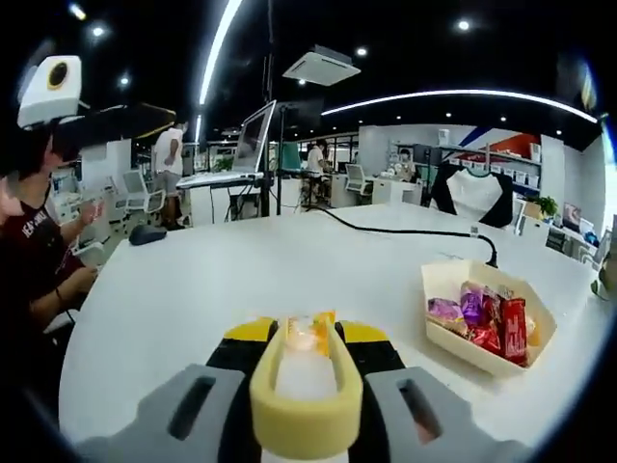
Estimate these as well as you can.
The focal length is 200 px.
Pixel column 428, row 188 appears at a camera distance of 128.7 inches.
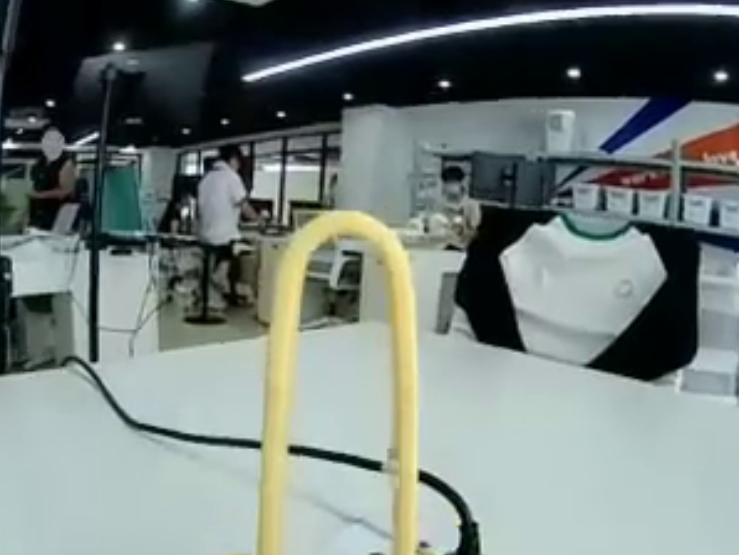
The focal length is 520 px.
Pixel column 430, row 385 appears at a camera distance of 24.9 inches.
